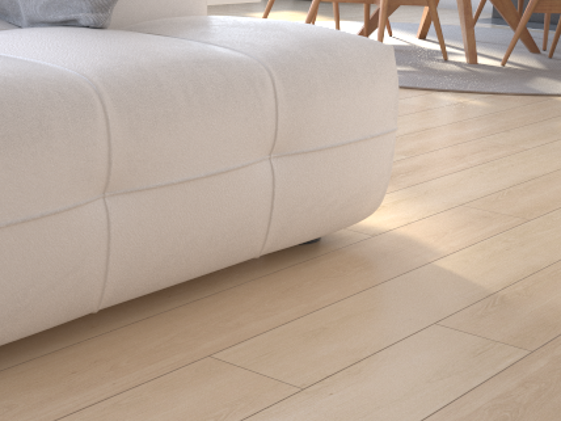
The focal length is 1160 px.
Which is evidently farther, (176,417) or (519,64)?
(519,64)

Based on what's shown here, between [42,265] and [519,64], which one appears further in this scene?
[519,64]

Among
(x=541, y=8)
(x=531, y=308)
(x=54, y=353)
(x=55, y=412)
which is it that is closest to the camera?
(x=55, y=412)

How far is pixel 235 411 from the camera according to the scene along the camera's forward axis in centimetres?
159

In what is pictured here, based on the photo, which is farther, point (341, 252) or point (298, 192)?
point (341, 252)

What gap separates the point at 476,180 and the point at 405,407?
146 centimetres

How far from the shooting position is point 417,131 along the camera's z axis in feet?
11.9

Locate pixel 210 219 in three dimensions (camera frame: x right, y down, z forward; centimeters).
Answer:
(-12, 2, 195)

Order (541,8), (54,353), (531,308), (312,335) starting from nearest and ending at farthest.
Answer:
1. (54,353)
2. (312,335)
3. (531,308)
4. (541,8)

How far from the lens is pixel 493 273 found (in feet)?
7.38

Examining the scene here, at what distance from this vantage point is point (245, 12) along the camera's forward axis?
7079 millimetres

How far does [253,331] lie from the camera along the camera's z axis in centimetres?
189

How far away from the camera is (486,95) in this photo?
439cm

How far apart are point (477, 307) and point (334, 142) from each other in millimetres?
411

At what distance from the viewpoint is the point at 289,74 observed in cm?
208

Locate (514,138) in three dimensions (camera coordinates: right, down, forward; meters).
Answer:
(0.72, -0.22, 3.59)

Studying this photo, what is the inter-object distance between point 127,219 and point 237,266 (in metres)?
0.46

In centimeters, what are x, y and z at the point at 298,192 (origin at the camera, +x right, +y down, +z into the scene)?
(3, -3, 214)

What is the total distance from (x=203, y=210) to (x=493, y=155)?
1583 mm

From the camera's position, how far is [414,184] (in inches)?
116

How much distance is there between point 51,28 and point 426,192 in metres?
1.15

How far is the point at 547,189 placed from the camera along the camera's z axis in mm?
2949

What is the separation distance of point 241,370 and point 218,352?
80 mm
